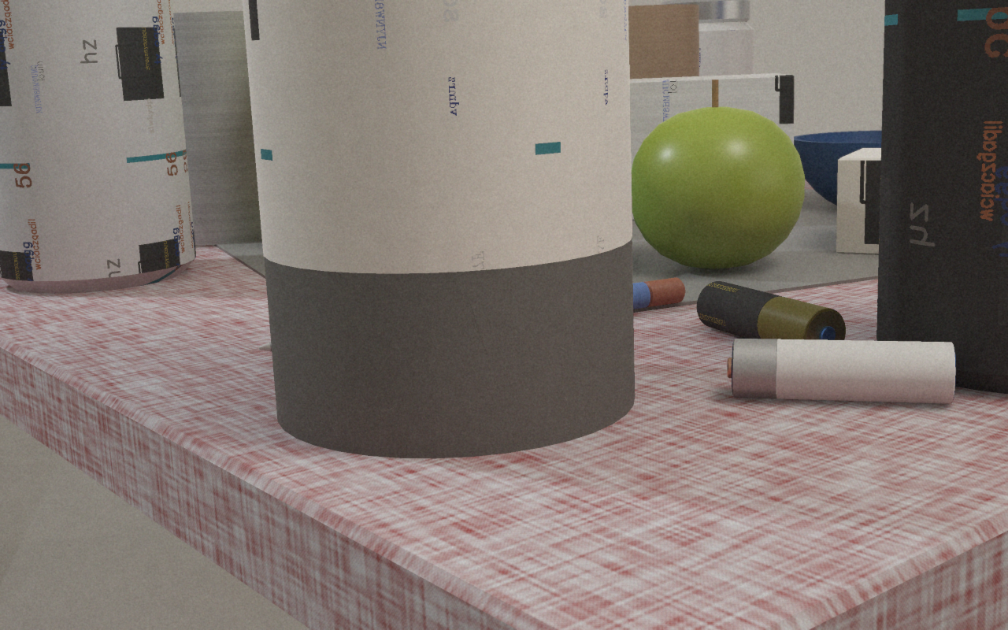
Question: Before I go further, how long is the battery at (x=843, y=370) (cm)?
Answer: 5.1 centimeters.

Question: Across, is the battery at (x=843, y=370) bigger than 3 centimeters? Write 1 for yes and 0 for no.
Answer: 0

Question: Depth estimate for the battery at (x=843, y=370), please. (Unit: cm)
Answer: 27.8 centimeters.

